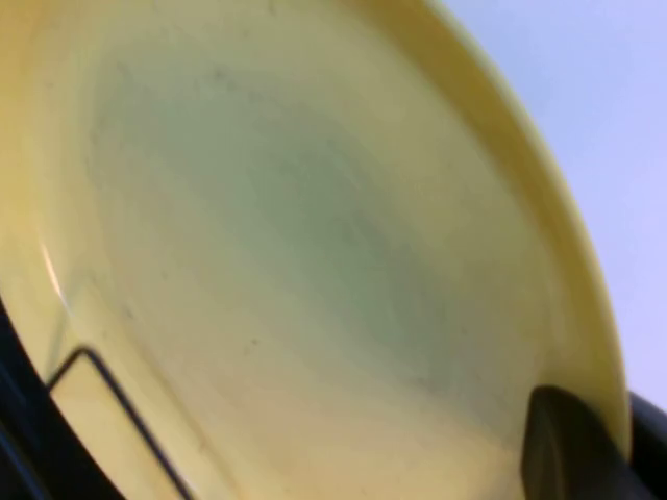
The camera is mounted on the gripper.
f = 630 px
Prompt: What distance separates the spot at pixel <585, 476> from the camera?
Options: 5.2 cm | 8.3 cm | 3.3 cm
Response: 8.3 cm

Prompt: Has the spot at pixel <543, 453> got more than 20 cm of space between it and the camera?
Options: Yes | No
Response: No

Prompt: the camera and the spot at pixel <548, 426> more than 4 cm apart?
Options: Yes | No
Response: Yes

Prompt: How far from the camera would you say the spot at pixel <549, 430> is?
Options: 2.1 cm | 21.6 cm | 9.9 cm | 4.6 cm
Response: 9.9 cm

Prompt: Please determine how far apart the spot at pixel <549, 430> and the spot at pixel <543, 453> are. I need it in cm.
Response: 0.5 cm

Prompt: Please compute the straight-line distance between the spot at pixel <548, 426> and the spot at pixel <585, 476>.
Options: 1.8 cm | 2.9 cm
Response: 1.8 cm

